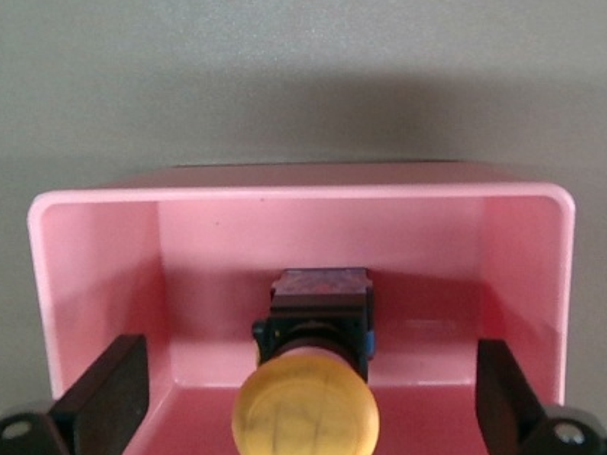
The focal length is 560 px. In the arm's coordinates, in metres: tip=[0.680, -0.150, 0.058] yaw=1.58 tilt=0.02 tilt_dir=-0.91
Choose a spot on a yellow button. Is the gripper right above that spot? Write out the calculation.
Yellow button: at (307, 415)
Spot straight below the gripper: (317, 352)
Offset right in the image ≈ -0.001 m
Offset up in the image ≈ -0.004 m
Image right, in the arm's axes = (cos(yaw), sin(yaw)) = (cos(1.58), sin(1.58)) = (-0.009, 1.000)
Image up, in the arm's axes = (-sin(yaw), cos(yaw)) = (-1.000, -0.009)
Move = offset right × image right + offset up × image up = -0.001 × (-0.009, 1.000) + (-0.004) × (-1.000, -0.009) = (0.004, -0.001) m
Goal = tip + move = (0.680, -0.150) + (0.004, -0.001) = (0.684, -0.151) m
Distance to move = √(0.004² + (-0.001)²) = 0.004 m
Lined up (within 0.02 m)? 0.004 < 0.02, so yes
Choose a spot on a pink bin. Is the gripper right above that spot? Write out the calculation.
Pink bin: at (171, 254)
Spot straight below the gripper: (317, 352)
Offset right in the image ≈ -0.061 m
Offset up in the image ≈ 0.012 m
Image right, in the arm's axes = (cos(yaw), sin(yaw)) = (cos(1.58), sin(1.58)) = (-0.009, 1.000)
Image up, in the arm's axes = (-sin(yaw), cos(yaw)) = (-1.000, -0.009)
Move = offset right × image right + offset up × image up = -0.061 × (-0.009, 1.000) + 0.012 × (-1.000, -0.009) = (-0.011, -0.061) m
Goal = tip + move = (0.680, -0.150) + (-0.011, -0.061) = (0.669, -0.211) m
Distance to move = √((-0.011)² + (-0.061)²) = 0.062 m
Lined up (within 0.02 m)? 0.062 ≥ 0.02, so no
